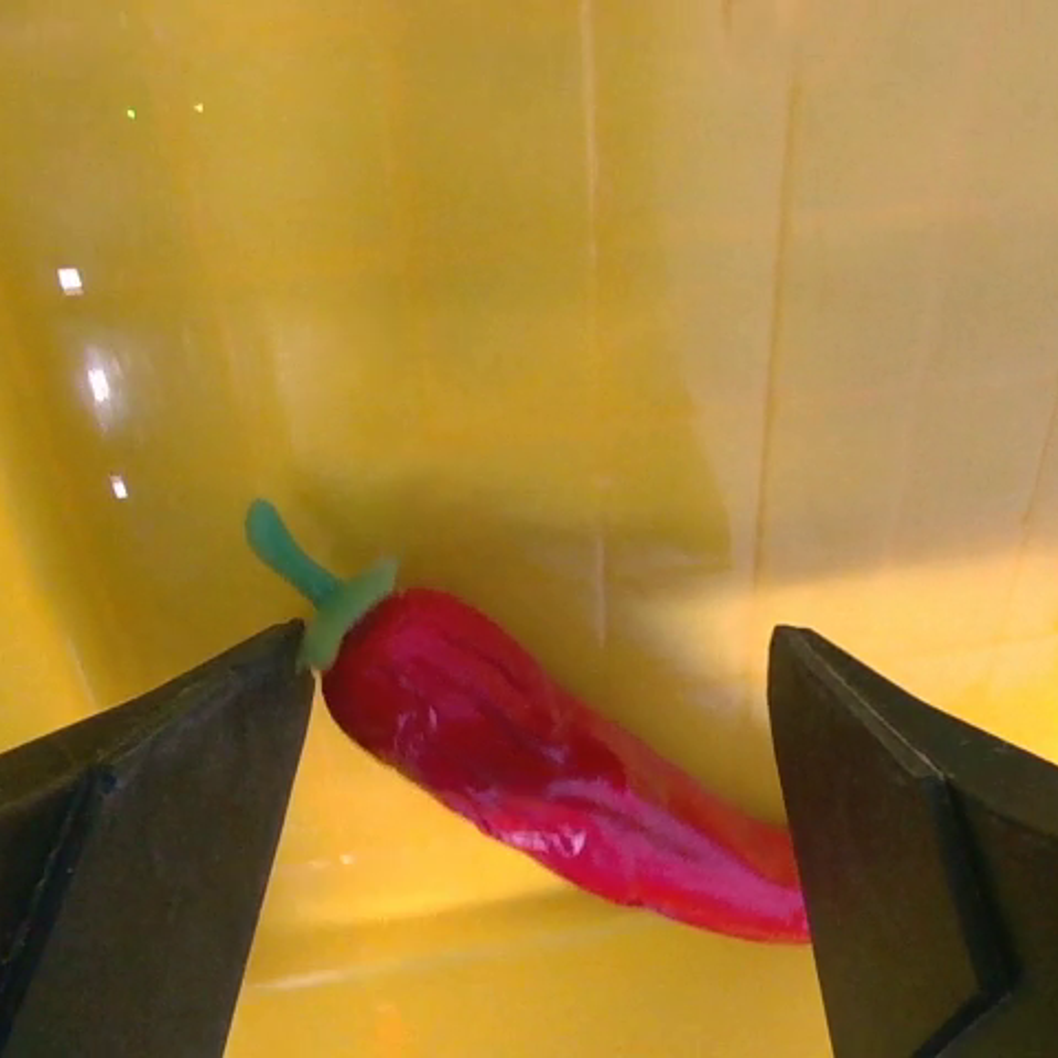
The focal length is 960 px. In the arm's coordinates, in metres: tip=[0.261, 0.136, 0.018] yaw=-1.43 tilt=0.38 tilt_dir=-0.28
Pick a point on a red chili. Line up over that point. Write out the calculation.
Red chili: at (446, 699)
Where the gripper would land: (532, 607)
Error right in the image: about -0.016 m
Error up in the image: about -0.003 m
Image right, in the arm's axes = (cos(yaw), sin(yaw)) = (cos(-1.43), sin(-1.43)) = (0.140, -0.990)
Image up, in the arm's axes = (-sin(yaw), cos(yaw)) = (0.990, 0.140)
Move = error right * image right + error up * image up = -0.016 * (0.140, -0.990) + (-0.003) * (0.990, 0.140) = (-0.005, 0.015) m
Goal = tip + move = (0.261, 0.136) + (-0.005, 0.015) = (0.256, 0.151) m
Length of the move = sqrt((-0.005)^2 + 0.015^2) = 0.016 m
Lined up to begin with (within 0.02 m)? 0.016 < 0.02, so yes
